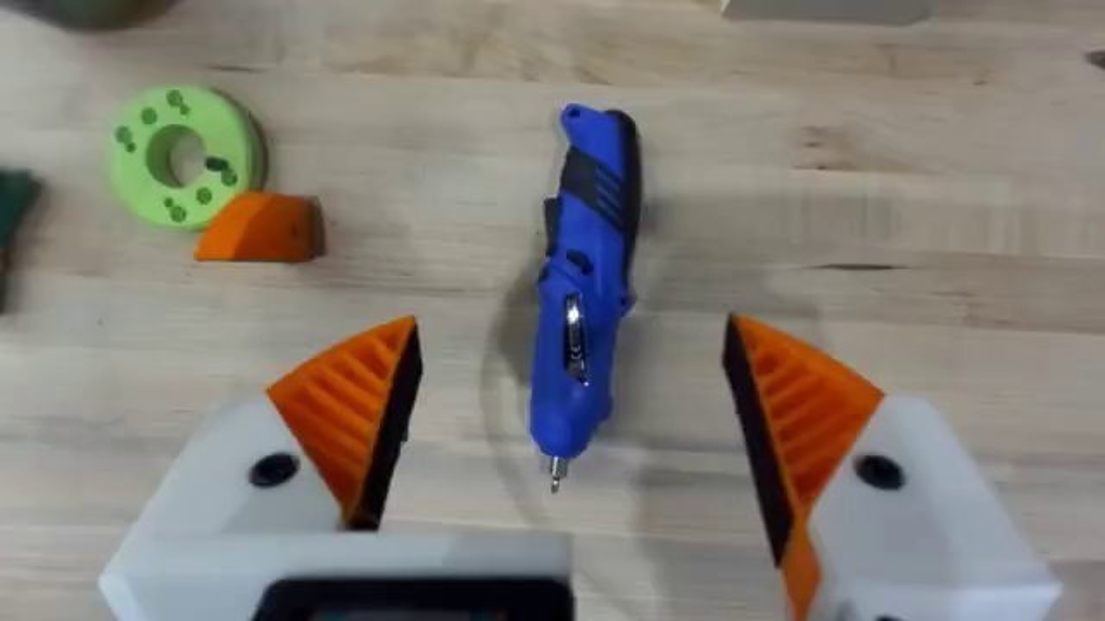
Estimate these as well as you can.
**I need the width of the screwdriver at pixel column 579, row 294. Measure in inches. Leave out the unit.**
2.1

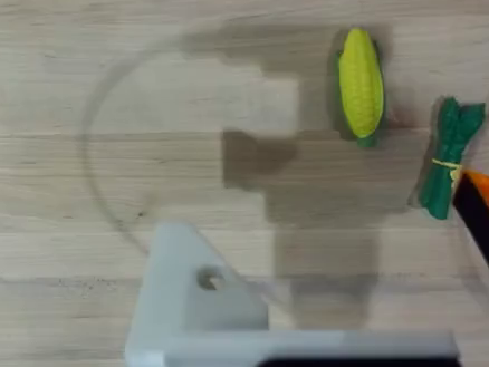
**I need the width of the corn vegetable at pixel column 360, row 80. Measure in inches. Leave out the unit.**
1.4

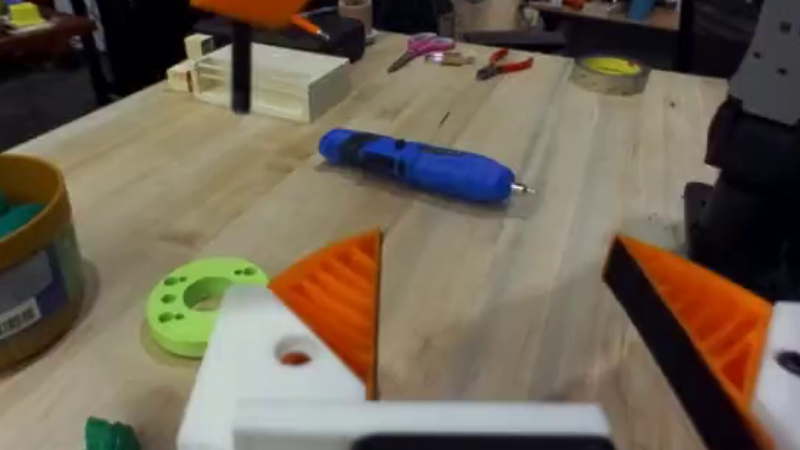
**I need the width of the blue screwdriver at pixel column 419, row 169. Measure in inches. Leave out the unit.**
1.8

